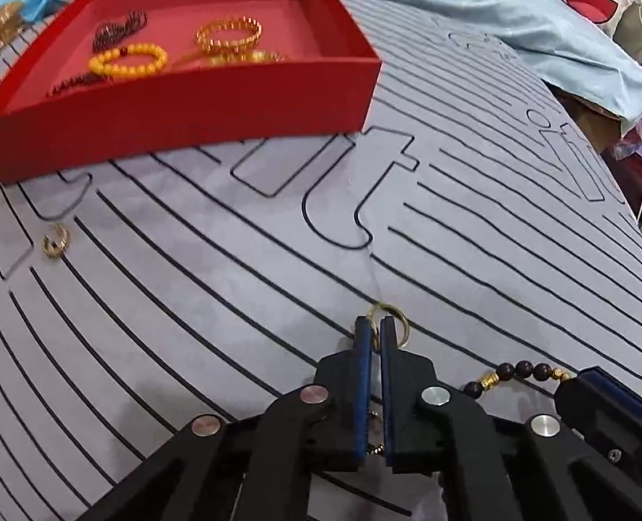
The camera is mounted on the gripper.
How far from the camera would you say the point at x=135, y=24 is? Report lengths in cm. Around 23.9 cm
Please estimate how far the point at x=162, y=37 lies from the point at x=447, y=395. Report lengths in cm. Around 32.9 cm
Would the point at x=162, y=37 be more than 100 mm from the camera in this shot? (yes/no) Yes
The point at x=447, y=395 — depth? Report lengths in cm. Around 7.8 cm
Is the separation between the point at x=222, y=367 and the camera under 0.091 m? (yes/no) No
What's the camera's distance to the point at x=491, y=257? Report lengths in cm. Around 16.6 cm
